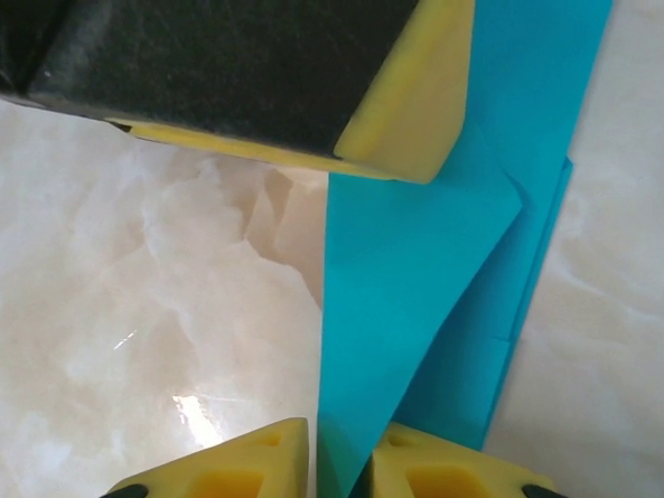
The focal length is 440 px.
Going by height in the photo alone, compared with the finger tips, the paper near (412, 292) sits higher.
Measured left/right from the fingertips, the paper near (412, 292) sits 0.017 m right.
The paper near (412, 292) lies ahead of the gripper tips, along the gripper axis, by 0.020 m.
